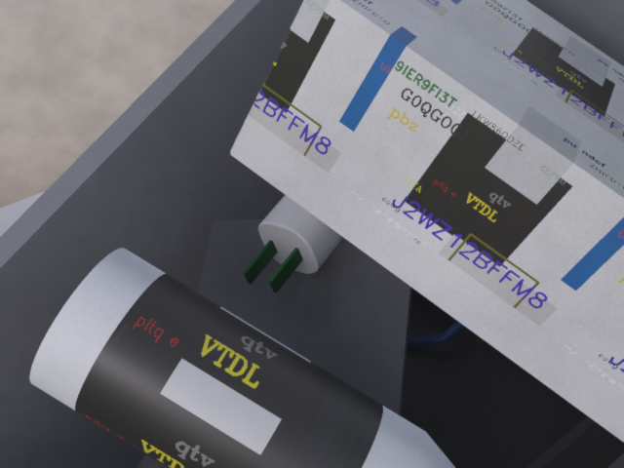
3D dist the spot at pixel [71, 180] to the spot at pixel [61, 252]:
27 millimeters
3D dist the spot at pixel [118, 374] to the spot at pixel [12, 331]:
100 millimeters
nearest pick (the spot at pixel [118, 374], the spot at pixel [432, 417]):
the spot at pixel [118, 374]
d(the spot at pixel [432, 417], the spot at pixel [318, 259]):
84 millimeters
the spot at pixel [17, 242] camera distance:
267 millimeters
the spot at pixel [318, 259] camera distance:
283 millimeters
depth reading for the spot at pixel [61, 252]:
282 millimeters
